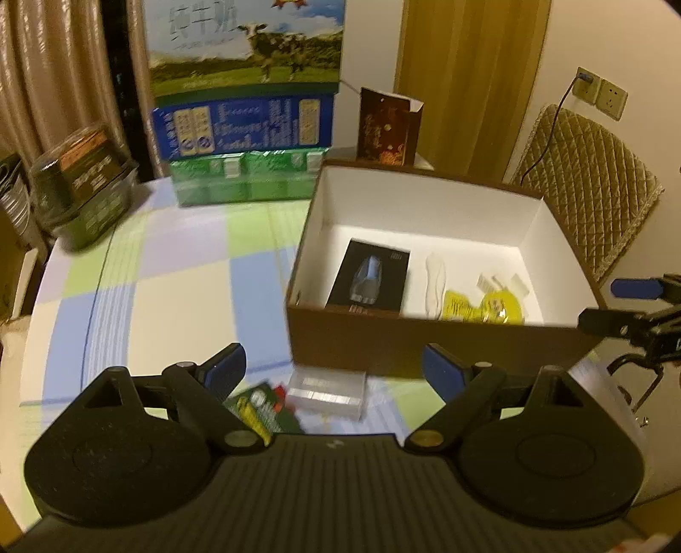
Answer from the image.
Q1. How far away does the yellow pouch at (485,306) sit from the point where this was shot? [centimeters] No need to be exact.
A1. Around 37 cm.

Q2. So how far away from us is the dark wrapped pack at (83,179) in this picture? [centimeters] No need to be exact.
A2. I'd say 36 cm.

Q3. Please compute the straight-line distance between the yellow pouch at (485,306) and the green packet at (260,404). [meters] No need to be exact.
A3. I get 0.29 m.

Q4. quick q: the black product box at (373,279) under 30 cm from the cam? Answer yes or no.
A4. no

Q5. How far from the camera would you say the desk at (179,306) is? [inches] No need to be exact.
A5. Looks like 15 in.

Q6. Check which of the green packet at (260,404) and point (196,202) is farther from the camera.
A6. Point (196,202) is more distant.

